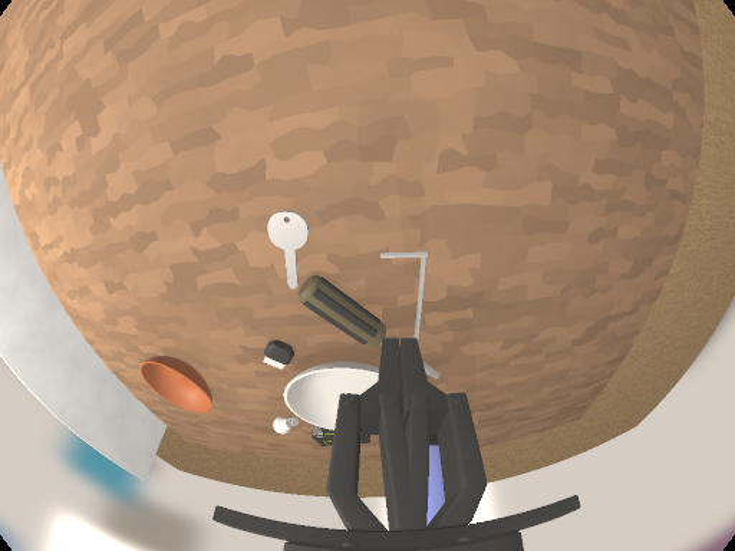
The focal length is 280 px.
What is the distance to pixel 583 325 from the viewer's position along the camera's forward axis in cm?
22.5

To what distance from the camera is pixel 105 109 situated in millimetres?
113

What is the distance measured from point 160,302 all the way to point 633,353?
2.799m

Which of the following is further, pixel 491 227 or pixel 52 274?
pixel 52 274

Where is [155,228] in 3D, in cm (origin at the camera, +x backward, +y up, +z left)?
(-17.1, 3.6, 16.3)

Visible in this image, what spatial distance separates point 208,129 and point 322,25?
9.0 cm

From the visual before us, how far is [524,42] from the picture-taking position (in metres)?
0.103

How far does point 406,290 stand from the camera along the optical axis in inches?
7.87

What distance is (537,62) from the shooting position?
0.108 metres

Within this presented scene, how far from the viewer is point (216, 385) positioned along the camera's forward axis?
28.2cm

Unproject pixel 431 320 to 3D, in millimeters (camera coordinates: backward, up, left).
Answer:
(-217, -36, -51)

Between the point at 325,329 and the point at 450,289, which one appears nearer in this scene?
the point at 450,289

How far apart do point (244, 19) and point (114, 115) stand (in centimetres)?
11.9

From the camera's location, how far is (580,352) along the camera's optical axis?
250 millimetres

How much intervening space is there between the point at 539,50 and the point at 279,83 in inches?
6.00

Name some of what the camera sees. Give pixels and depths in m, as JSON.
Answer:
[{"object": "hex key", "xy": [421, 280], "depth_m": 0.191}, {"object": "bowl", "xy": [326, 389], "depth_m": 0.266}, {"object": "bulb", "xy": [284, 424], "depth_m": 0.296}, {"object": "screwdriver", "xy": [346, 313], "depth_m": 0.185}, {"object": "plug", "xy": [277, 353], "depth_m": 0.225}]

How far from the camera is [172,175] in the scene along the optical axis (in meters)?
0.149

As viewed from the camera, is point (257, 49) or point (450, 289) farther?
point (450, 289)
